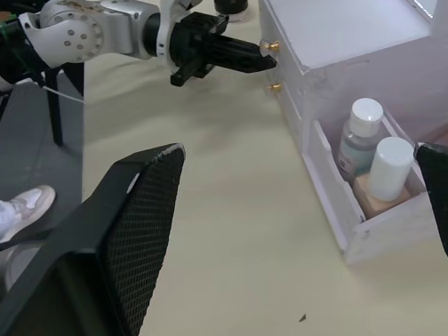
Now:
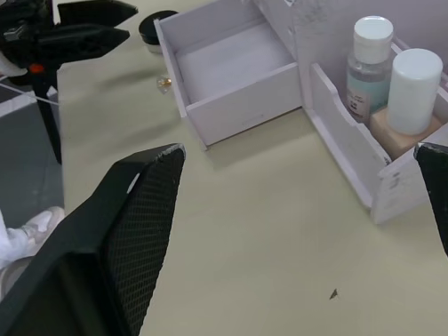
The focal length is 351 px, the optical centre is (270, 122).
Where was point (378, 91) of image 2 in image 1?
[363, 158]
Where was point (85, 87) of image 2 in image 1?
[109, 97]
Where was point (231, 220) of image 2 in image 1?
[225, 242]
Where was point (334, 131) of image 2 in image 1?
[323, 179]
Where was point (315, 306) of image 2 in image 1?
[286, 326]
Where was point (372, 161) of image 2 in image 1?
[350, 215]
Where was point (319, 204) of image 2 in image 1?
[301, 240]
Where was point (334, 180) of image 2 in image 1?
[317, 220]
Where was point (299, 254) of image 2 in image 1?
[279, 280]
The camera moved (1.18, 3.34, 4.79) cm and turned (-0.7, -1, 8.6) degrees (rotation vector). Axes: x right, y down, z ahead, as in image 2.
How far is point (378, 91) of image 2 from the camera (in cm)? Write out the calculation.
Match in image 1: (363, 158)
Lens distortion: small
Corrected for the turn = (363, 158) rotated by (0.7, 1, -8.6) degrees = (374, 139)
Parallax in y = 139 - 91 = 48 px
Pixels from centre = 139 - 122 = 17 px
Depth = (focal length · move down - pixels from centre · move ahead) / parallax = (351 · 3.34 - 17 · 4.79) / 48 = (1172.34 - 81.43) / 48 = 1090.91 / 48 = 22.7 cm
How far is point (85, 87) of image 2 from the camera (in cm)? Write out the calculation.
Match in image 1: (109, 97)
Lens distortion: small
Corrected for the turn = (109, 97) rotated by (0.7, 1, -8.6) degrees = (114, 117)
Parallax in y = 117 - 87 = 30 px
Pixels from centre = 117 - 122 = -5 px
Depth = (focal length · move down - pixels from centre · move ahead) / parallax = (351 · 3.34 - (-5) · 4.79) / 30 = (1172.34 - (-23.95)) / 30 = 1196.29 / 30 = 39.9 cm
